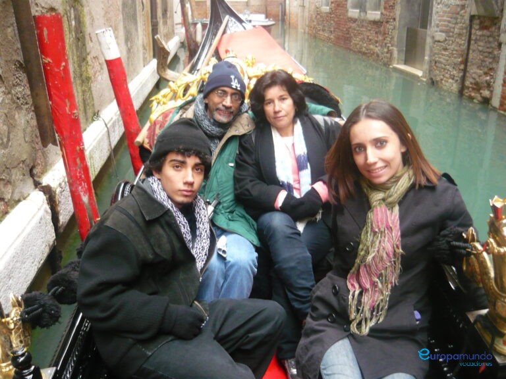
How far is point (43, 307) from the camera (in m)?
1.145
